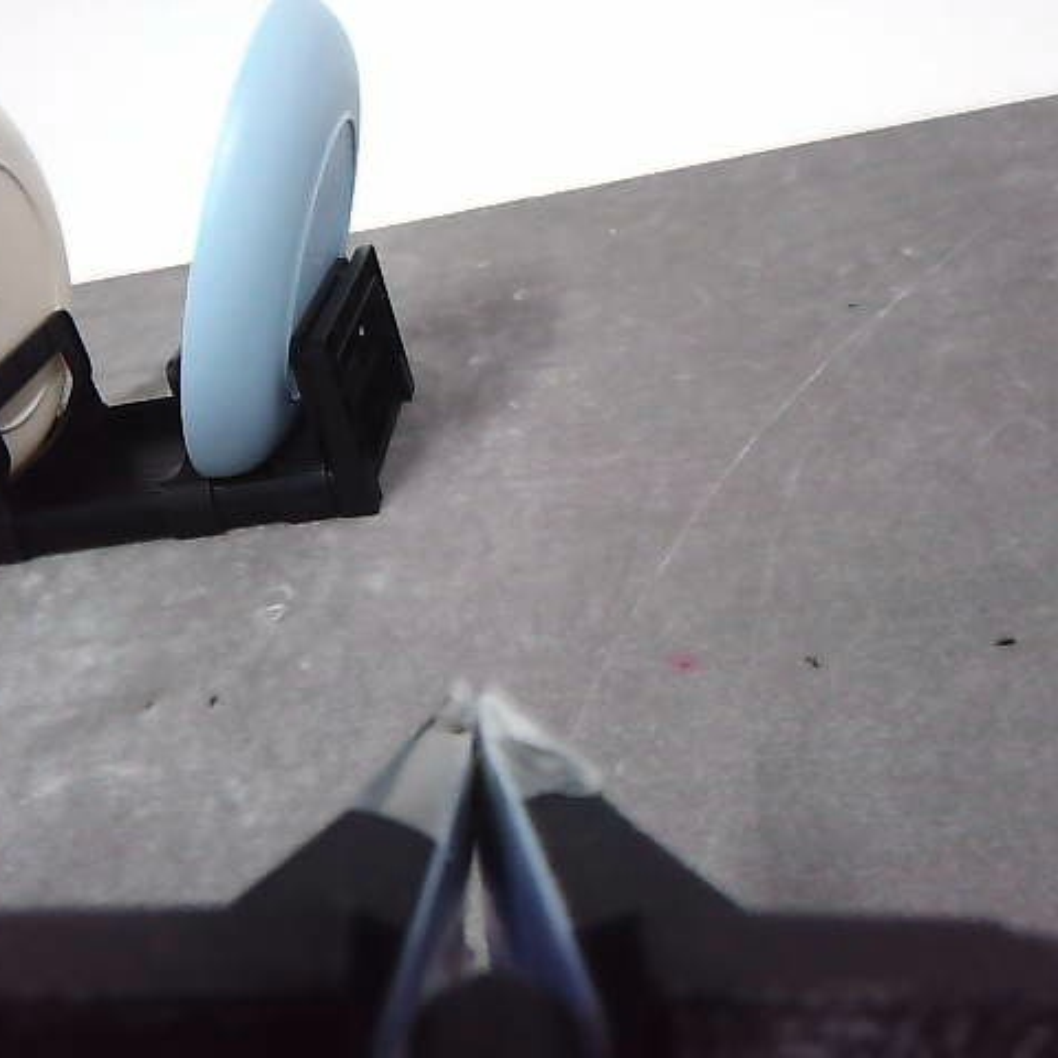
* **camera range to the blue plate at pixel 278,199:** 33.6 cm
